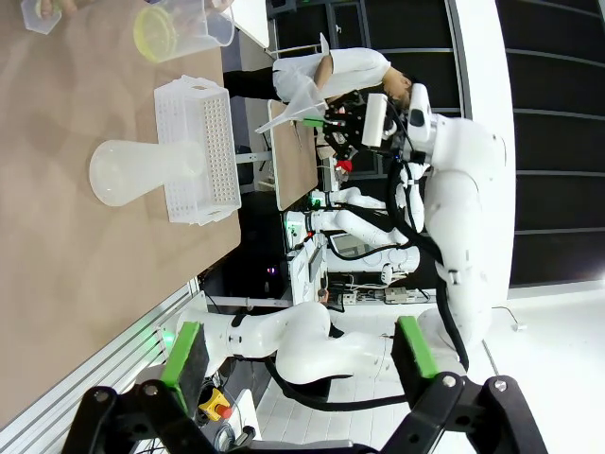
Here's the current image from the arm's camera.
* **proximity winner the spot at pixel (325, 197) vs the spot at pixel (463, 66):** The spot at pixel (325, 197)
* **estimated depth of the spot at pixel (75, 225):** 41 cm
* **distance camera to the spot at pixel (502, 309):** 423 cm
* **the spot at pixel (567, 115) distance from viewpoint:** 379 cm
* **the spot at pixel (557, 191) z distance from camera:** 410 cm
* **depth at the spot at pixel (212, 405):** 90 cm
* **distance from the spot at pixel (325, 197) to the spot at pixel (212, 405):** 208 cm
